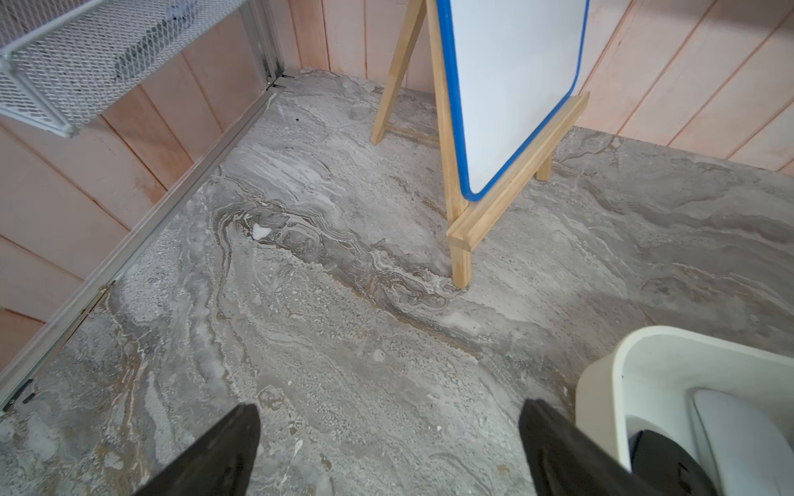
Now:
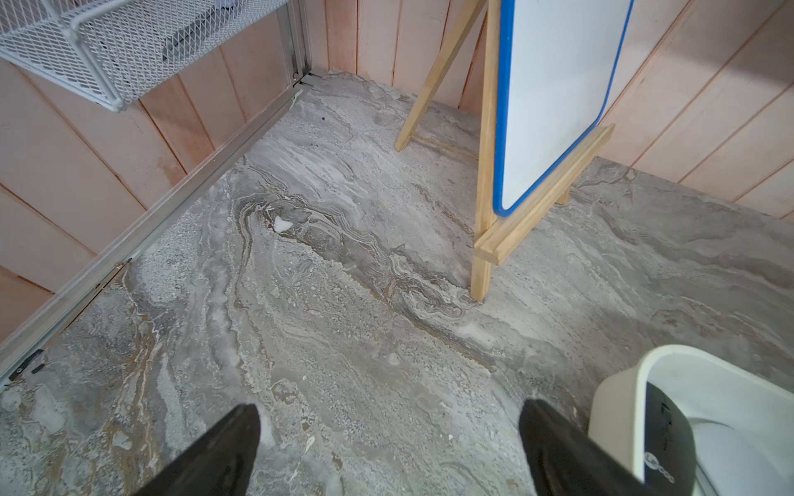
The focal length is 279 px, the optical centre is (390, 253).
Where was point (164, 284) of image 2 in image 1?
[147, 303]
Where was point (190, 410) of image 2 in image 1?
[179, 425]
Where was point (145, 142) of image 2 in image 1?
[119, 163]
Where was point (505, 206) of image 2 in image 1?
[475, 190]
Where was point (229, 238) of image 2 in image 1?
[209, 251]
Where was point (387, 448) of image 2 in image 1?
[375, 445]
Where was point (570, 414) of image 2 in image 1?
[561, 395]
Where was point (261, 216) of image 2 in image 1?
[240, 225]
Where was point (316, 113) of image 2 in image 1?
[290, 114]
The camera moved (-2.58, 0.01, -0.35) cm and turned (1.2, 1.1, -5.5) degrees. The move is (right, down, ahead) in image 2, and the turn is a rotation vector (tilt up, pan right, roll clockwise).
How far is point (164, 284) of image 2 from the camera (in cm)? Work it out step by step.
Match in image 1: (147, 303)
Lens distortion: small
With the camera's turn undone = (147, 303) rotated by (-1.2, -1.1, 5.5) degrees = (133, 286)
Disparity in x = 133 − 164 = -31 px
Pixels from centre = 133 − 390 = -257 px
Depth = (focal length × move right − pixels from centre × move ahead) ÷ disparity = (279 × (-2.58) − (-257) × (-0.35)) ÷ (-31) = (-719.82 − 89.95) ÷ (-31) = -809.77 ÷ (-31) = 26.1 cm
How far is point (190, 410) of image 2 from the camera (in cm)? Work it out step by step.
Match in image 1: (179, 425)
Lens distortion: small, but non-square pixels can throw off triangulation
Estimated depth ≈ 21.2 cm
